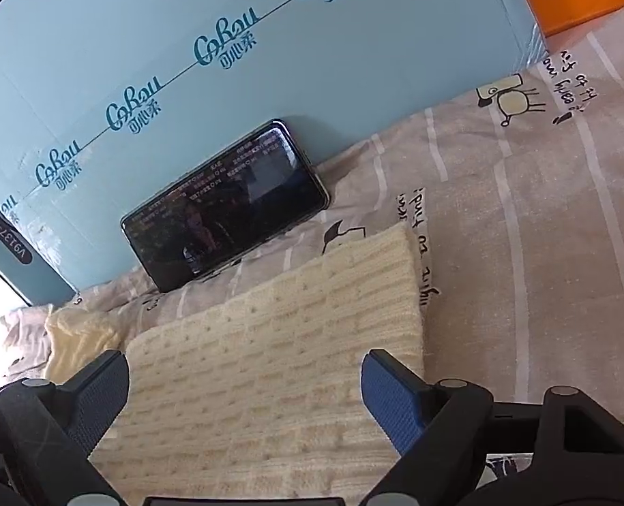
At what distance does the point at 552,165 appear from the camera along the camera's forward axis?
0.217 meters

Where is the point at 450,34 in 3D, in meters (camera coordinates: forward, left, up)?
(0.337, -0.105, 0.156)

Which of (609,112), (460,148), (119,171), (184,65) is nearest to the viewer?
(609,112)

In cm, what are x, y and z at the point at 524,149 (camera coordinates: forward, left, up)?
(22.8, -10.3, 4.8)

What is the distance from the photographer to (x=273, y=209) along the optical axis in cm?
37.4

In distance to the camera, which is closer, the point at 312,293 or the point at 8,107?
the point at 312,293

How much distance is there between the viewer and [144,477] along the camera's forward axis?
0.699ft

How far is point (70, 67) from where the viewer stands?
0.334m

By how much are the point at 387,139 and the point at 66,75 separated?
0.812 ft

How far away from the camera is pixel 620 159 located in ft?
0.657

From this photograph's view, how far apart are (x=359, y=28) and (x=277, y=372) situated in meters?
0.243

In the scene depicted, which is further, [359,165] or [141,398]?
[359,165]

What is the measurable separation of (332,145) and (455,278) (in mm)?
185

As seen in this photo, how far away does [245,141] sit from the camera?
368 millimetres

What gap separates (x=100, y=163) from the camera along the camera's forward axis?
377 millimetres

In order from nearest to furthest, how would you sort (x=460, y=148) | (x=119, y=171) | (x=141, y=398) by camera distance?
1. (x=141, y=398)
2. (x=460, y=148)
3. (x=119, y=171)

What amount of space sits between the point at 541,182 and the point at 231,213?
0.233 m

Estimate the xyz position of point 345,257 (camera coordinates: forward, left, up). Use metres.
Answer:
(0.244, -0.016, -0.002)

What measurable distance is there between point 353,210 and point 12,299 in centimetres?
38.2

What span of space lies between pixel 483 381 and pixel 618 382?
5.3 centimetres

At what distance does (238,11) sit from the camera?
323 mm

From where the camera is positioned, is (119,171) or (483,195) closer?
(483,195)

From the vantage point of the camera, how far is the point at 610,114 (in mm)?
207
